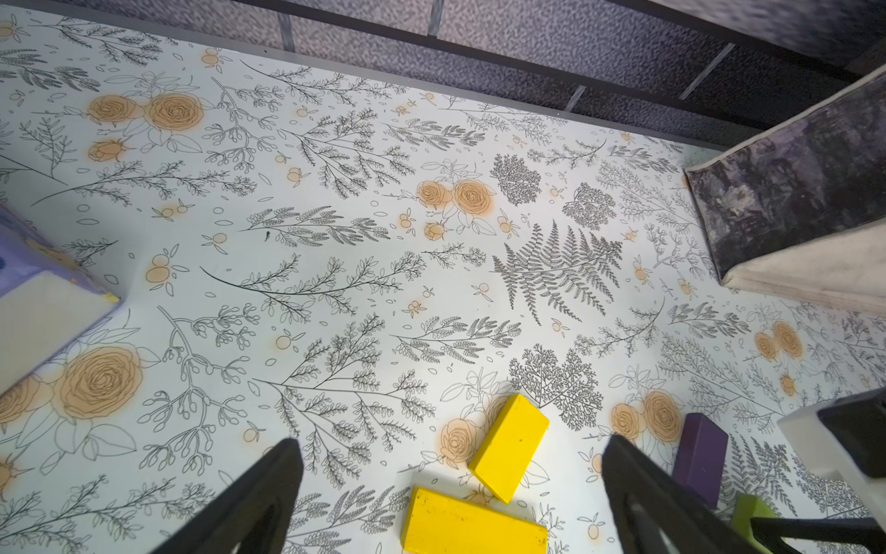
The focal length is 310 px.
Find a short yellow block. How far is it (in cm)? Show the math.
Location: (505, 453)
Opposite edges: (487, 433), (530, 459)
Size in the image = √((530 - 487)² + (459 - 433)²) = 50 px
Physical size ≈ 3.4 cm
Depth = focal length · physical size / size in the image = 310 · 3.4 / 50 = 21.1 cm
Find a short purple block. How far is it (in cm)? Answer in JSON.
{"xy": [699, 462], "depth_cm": 25.0}
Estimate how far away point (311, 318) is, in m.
0.23
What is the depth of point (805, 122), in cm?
32.7
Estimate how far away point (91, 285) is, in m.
0.18
